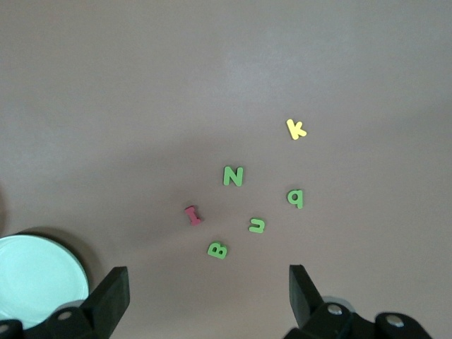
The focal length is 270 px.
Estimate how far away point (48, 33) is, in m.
0.400
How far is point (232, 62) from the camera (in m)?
0.412
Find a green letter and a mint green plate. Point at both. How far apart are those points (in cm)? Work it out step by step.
Green letter: pixel (237, 176), depth ≈ 44.4 cm
Mint green plate: pixel (43, 277), depth ≈ 47.8 cm
Offset in the image plane ≈ 38.5 cm
Depth offset = 47.8 - 44.4 = 3.4 cm
Distance = √(offset in the image plane² + depth offset²) = √(38.5² + 3.4²) = 38.6 cm
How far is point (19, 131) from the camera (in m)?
0.430
